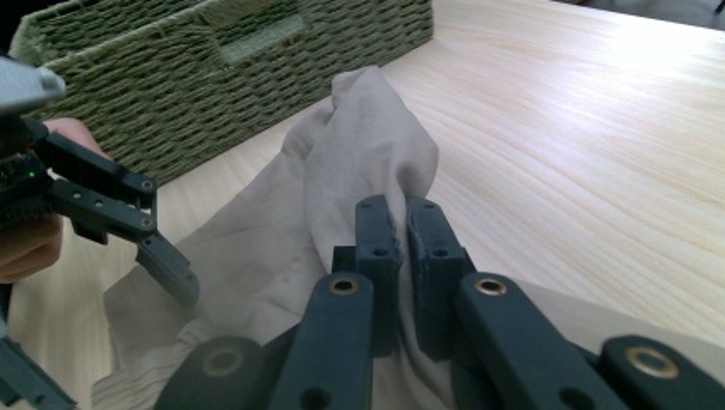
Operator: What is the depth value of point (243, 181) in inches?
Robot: around 12.7 inches
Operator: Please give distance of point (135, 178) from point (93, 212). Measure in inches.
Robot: around 1.1 inches
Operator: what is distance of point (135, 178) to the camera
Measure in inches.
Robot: around 7.8 inches
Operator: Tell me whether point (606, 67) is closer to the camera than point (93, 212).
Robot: nope
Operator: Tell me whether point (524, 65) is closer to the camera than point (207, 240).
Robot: nope
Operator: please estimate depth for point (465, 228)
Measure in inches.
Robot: around 9.3 inches
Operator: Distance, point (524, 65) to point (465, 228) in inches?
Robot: around 8.0 inches
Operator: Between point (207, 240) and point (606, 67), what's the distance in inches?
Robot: around 14.2 inches
